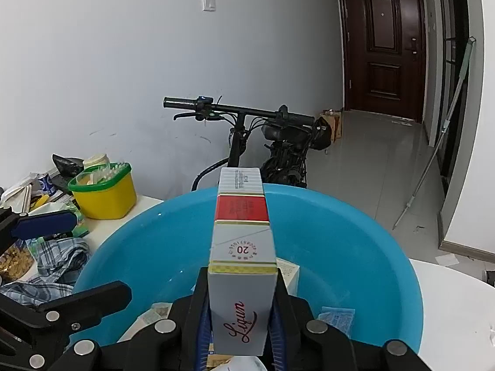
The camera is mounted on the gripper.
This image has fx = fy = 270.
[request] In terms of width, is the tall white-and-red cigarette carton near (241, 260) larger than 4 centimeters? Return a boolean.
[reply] False
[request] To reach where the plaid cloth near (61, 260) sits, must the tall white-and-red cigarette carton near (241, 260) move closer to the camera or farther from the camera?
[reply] Farther
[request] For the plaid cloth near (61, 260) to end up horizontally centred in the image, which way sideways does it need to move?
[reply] Right
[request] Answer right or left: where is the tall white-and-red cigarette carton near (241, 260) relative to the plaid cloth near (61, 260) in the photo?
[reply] Right
